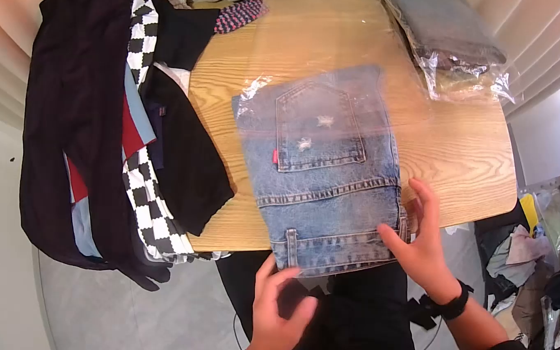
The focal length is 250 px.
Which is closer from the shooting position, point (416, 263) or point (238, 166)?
point (416, 263)

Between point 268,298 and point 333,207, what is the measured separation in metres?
0.153

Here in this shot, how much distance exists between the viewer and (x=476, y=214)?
353 mm

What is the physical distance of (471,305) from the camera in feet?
0.816

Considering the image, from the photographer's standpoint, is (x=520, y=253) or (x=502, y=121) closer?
(x=502, y=121)

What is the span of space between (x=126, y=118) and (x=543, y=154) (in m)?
2.257

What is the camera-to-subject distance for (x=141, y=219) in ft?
1.208

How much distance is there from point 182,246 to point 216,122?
0.218m

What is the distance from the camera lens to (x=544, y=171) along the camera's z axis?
105.5 centimetres

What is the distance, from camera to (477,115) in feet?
1.285

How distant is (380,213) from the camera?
32.3 cm

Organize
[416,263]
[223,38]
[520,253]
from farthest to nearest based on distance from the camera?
[520,253] > [223,38] > [416,263]

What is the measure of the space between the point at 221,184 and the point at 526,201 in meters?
1.385

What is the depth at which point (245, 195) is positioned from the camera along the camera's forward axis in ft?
1.293

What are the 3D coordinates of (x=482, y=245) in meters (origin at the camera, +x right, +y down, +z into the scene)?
(0.963, 0.360, 0.892)

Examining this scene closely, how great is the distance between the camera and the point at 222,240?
384mm

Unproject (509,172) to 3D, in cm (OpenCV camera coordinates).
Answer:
(47.6, -0.1, 36.2)

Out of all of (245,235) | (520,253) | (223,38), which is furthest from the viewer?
(520,253)

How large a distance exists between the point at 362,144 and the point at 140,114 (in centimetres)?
38.3

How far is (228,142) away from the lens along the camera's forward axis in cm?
41.5

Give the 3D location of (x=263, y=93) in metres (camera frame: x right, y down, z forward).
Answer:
(-0.028, -0.130, 0.392)

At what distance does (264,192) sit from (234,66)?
0.897 feet

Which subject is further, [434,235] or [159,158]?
[159,158]
